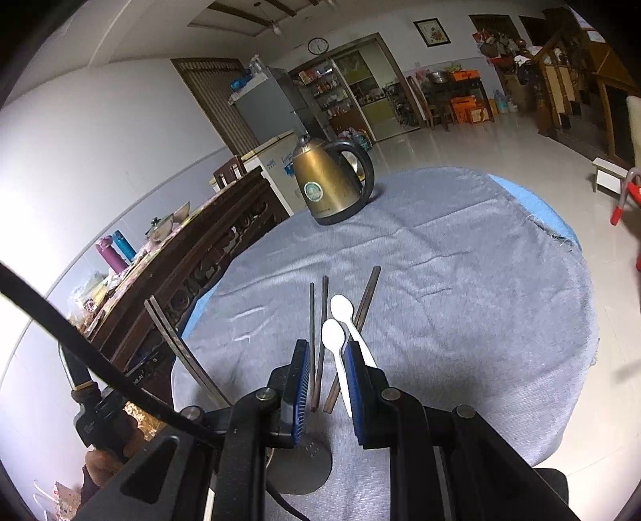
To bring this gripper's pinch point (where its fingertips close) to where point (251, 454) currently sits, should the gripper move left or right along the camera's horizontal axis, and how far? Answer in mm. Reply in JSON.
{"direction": "left", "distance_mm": 21}

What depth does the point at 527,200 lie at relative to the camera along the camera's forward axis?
0.325m

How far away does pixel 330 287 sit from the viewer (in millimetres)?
427

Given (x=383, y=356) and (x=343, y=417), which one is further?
(x=383, y=356)

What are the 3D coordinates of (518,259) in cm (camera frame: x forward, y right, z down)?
(26.5, 27.0, -3.3)

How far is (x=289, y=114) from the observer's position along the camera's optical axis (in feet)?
7.819

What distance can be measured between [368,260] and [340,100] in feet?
14.869

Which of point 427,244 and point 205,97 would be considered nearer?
point 427,244

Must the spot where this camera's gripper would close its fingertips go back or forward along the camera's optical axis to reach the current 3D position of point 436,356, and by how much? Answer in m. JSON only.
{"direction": "forward", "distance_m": 0.113}

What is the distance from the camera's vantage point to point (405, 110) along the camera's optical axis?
3621 mm

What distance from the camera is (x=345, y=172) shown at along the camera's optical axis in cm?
55.2

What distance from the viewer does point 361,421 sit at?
73 millimetres

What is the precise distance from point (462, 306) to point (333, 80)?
15.684 feet

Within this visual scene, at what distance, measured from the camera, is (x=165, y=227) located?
0.855 meters

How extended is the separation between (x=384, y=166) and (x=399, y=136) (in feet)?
5.102

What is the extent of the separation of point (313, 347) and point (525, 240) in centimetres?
36.0

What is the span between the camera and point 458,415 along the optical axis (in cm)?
6.6

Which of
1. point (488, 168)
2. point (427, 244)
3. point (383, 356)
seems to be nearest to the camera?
point (383, 356)

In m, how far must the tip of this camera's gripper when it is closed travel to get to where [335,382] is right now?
0.175

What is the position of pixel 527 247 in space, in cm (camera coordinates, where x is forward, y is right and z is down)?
(26.6, 29.5, -5.2)

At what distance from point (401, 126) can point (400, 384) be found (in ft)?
16.061

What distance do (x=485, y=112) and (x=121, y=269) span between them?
4580 mm

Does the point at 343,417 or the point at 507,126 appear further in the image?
the point at 507,126

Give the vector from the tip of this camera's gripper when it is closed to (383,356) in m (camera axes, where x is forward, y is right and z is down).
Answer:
(0.148, 0.069, 0.051)

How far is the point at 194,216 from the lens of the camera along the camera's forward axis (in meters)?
0.725

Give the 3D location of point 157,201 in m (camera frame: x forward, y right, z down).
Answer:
(1.475, -1.259, -0.612)

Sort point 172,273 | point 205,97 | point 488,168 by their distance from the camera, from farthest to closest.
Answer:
point 205,97
point 488,168
point 172,273
